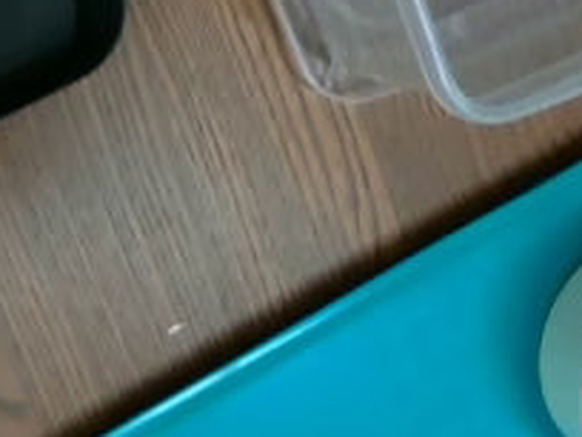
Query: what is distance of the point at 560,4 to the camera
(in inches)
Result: 15.2 inches
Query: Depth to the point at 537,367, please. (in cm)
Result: 41.0 centimetres
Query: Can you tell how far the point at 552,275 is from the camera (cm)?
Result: 40.5 centimetres
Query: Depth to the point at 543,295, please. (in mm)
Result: 406 millimetres
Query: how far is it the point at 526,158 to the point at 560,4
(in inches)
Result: 2.5 inches
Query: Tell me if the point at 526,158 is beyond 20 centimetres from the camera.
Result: Yep
